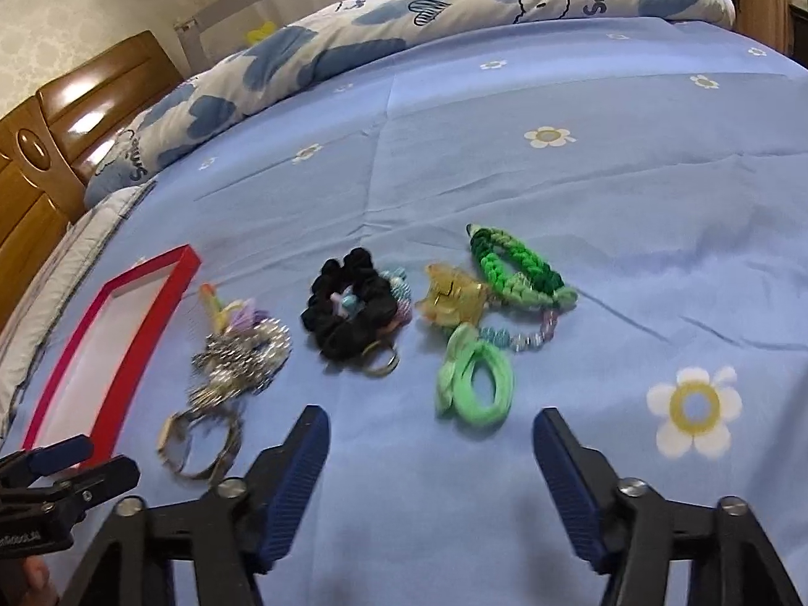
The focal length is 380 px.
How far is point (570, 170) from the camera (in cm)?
29.2
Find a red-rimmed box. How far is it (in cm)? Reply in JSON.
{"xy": [110, 348], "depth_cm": 33.5}
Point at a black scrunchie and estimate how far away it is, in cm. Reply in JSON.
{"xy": [343, 339], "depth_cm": 21.4}
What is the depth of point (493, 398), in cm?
18.0
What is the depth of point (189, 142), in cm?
77.7
